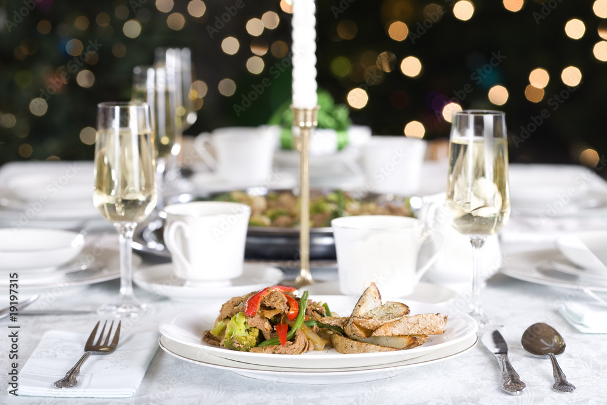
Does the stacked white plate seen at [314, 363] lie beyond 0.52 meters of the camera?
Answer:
Yes
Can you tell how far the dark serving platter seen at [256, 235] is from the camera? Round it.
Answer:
Approx. 1.25 meters
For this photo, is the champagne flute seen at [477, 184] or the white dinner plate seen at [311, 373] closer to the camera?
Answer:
The white dinner plate
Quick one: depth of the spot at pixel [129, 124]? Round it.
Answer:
Approx. 1.09 meters
